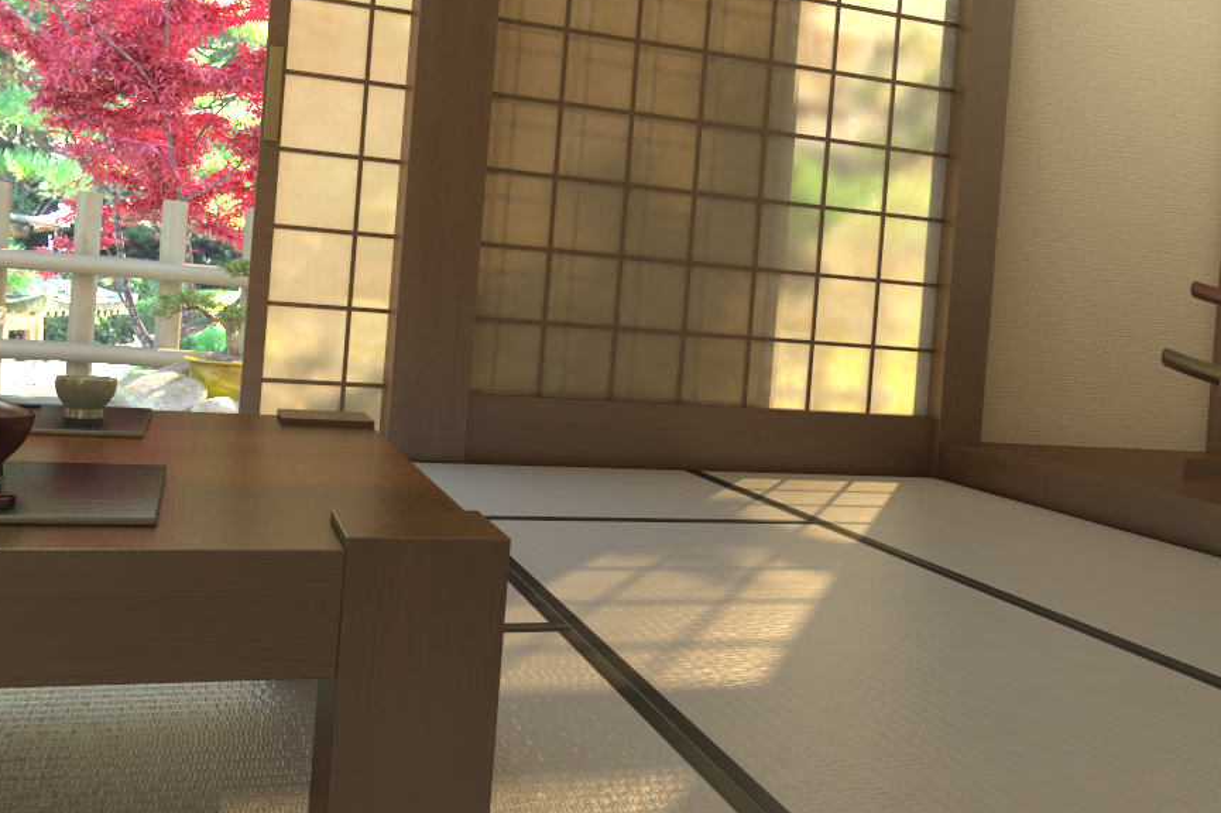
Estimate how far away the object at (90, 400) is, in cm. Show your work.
Opposite edges: (55, 387), (116, 387)
Real size ≈ 8.0 cm
Size in pixels = 116 - 55 = 61 px
Focal length ≈ 1250 px
Depth = focal length · real size / size in pixels = 1250 · 8.0 / 61 = 163.9 cm
